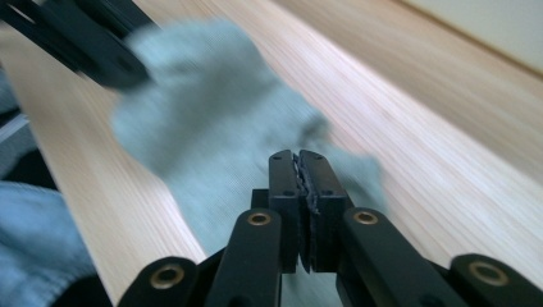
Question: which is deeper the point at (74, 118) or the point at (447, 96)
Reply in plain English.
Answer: As for the point at (74, 118) and the point at (447, 96), the farther away is the point at (74, 118).

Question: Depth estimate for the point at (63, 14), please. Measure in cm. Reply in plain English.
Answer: Measured from the camera, the point at (63, 14) is 8.6 centimetres away.

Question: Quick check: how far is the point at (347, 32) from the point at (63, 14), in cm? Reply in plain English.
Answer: The 3D distance between the point at (347, 32) and the point at (63, 14) comes to 13.3 centimetres.

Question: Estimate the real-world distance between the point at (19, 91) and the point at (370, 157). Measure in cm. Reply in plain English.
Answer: Taking depth into account, the point at (19, 91) and the point at (370, 157) are 23.9 centimetres apart.

